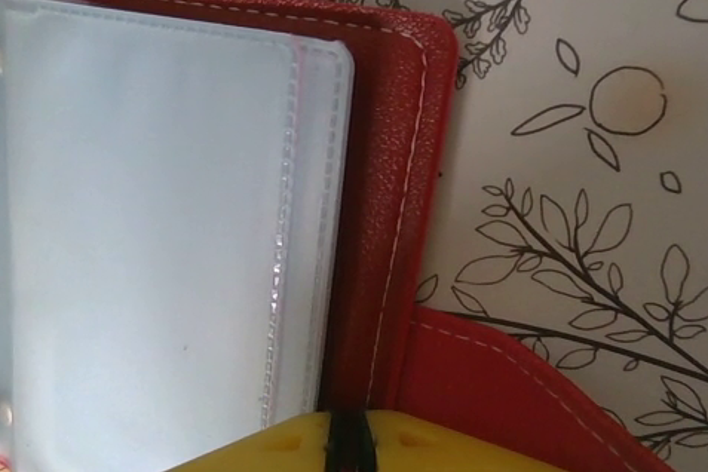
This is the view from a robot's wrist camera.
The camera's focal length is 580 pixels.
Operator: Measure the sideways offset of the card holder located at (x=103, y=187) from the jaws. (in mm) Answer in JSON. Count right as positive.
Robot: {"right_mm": -40}
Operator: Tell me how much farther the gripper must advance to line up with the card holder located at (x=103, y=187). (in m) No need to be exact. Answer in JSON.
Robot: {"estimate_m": 0.02}
